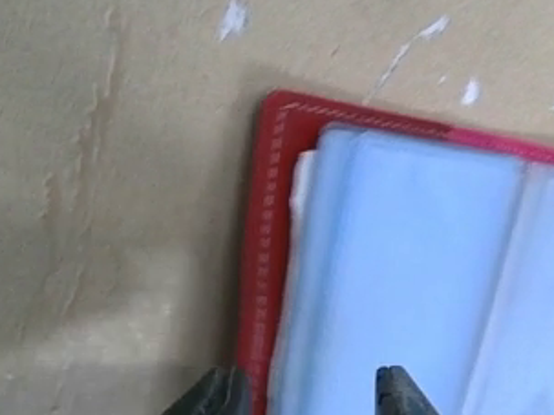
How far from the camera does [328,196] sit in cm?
16.8

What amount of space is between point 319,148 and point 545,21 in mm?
84

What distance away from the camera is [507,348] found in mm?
221

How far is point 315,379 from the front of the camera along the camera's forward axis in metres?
0.178

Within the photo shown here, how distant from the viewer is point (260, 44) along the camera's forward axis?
0.541ft

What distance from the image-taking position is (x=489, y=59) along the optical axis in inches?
7.88

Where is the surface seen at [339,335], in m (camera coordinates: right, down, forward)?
(0.015, 0.030, 0.179)

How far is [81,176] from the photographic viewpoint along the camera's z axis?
0.502 ft

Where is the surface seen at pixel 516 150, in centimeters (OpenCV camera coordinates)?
(6.4, -1.5, 20.7)

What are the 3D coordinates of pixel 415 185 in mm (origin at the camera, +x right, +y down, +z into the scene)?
(33, -5, 181)

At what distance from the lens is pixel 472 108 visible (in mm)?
202

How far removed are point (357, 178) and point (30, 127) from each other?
0.218ft

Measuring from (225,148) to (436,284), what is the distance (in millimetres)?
65

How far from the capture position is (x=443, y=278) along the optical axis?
0.641 feet

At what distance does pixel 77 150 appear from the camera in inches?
5.96

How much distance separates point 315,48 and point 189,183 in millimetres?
40

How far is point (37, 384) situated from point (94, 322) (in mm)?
16
